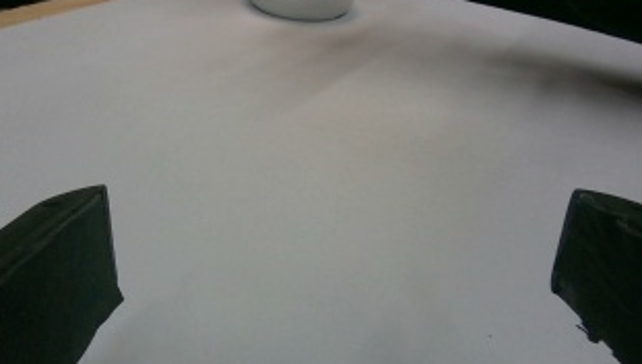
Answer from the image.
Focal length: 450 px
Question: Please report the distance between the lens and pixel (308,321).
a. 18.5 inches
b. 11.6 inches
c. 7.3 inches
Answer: c

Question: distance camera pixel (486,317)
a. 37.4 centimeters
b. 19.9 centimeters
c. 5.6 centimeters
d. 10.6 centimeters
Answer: b

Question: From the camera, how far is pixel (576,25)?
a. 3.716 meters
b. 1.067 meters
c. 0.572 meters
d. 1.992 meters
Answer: c

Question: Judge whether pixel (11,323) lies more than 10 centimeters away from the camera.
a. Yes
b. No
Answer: b

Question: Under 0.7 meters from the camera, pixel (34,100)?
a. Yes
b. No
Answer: a

